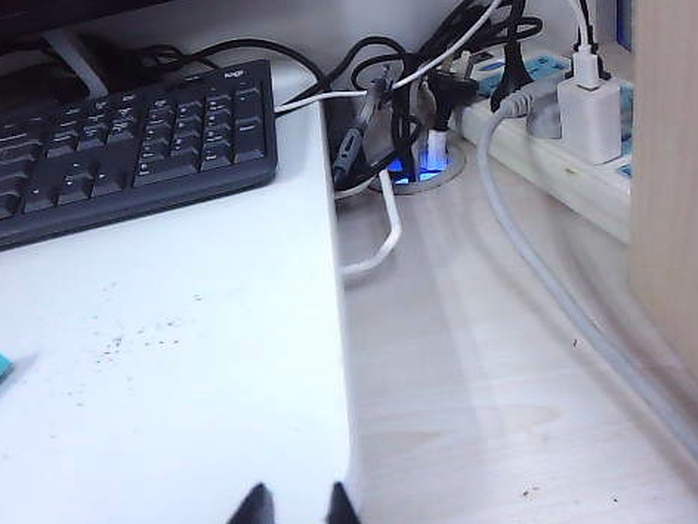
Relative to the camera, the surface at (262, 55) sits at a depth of 564 mm.
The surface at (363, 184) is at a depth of 423 mm.
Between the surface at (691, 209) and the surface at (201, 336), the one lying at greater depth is the surface at (201, 336).
